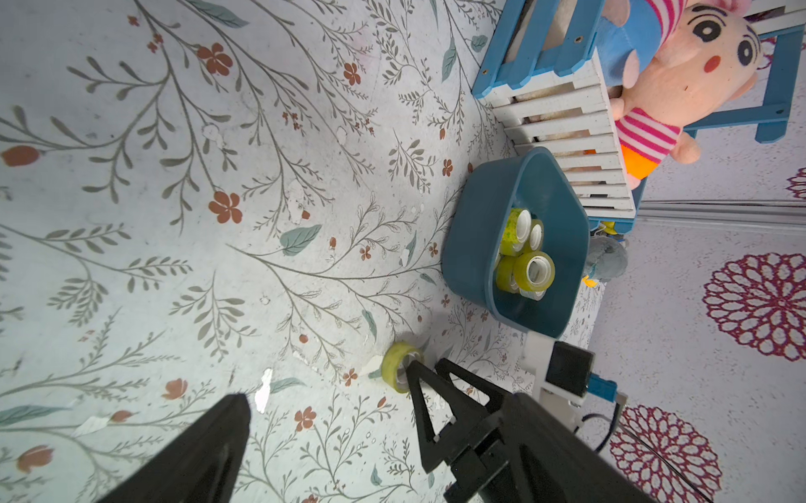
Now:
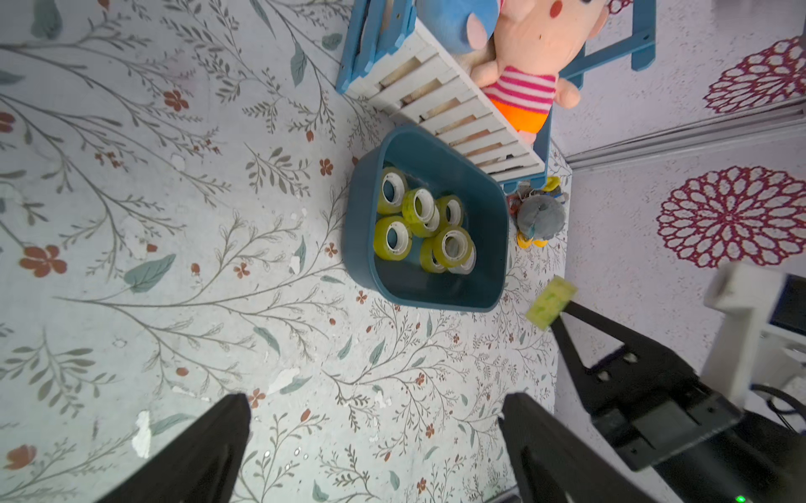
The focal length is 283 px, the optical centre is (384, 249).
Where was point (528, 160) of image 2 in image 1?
[623, 204]
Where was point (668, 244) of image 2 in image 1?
[711, 313]
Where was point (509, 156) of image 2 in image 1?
[602, 195]
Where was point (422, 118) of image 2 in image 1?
[536, 139]
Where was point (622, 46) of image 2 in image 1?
[749, 113]
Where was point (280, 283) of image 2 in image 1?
[390, 272]
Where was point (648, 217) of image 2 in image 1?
[696, 282]
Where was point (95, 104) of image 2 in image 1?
[294, 63]
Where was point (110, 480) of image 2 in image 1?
hidden
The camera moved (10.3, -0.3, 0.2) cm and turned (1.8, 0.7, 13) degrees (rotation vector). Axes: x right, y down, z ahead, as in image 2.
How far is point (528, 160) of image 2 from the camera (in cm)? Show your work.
In image 1: (623, 204)
Lens distortion: small
Corrected for the turn = (623, 204) rotated by (-1.8, -0.7, -13) degrees = (601, 162)
Shift in x = 601 - 528 = 73 px
Pixels from centre = 601 - 384 = 217 px
Depth = (focal length × move right - pixels from centre × move ahead) / shift = (283 × 10.3 - 217 × 0.2) / 73 = (2914.9 - 43.4) / 73 = 2871.5 / 73 = 39.3 cm
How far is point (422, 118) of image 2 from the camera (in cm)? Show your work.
In image 1: (536, 139)
Lens distortion: small, but non-square pixels can throw off triangulation
Depth ≈ 35.8 cm
